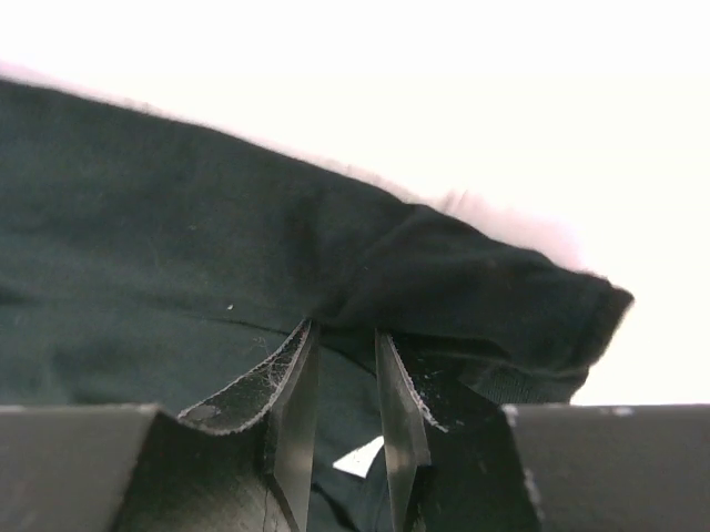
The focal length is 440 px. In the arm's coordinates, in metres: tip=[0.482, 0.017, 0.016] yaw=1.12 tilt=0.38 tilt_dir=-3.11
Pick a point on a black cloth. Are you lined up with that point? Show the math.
Black cloth: pixel (477, 277)
Spot straight below the gripper: (347, 327)
Offset right in the picture ≈ 0.039 m
Offset up in the picture ≈ 0.027 m
Picture right, in the arm's axes = (cos(yaw), sin(yaw)) = (cos(1.12), sin(1.12)) = (0.436, 0.900)
Picture up, in the arm's axes = (-sin(yaw), cos(yaw)) = (-0.900, 0.436)
Move = offset right × picture right + offset up × picture up = 0.039 × (0.436, 0.900) + 0.027 × (-0.900, 0.436) = (-0.007, 0.047) m
New position = tip + move = (0.482, 0.017) + (-0.007, 0.047) = (0.475, 0.064) m
Length of the move = √((-0.007)² + 0.047²) = 0.048 m
Lined up (within 0.02 m)? 0.048 ≥ 0.02, so no
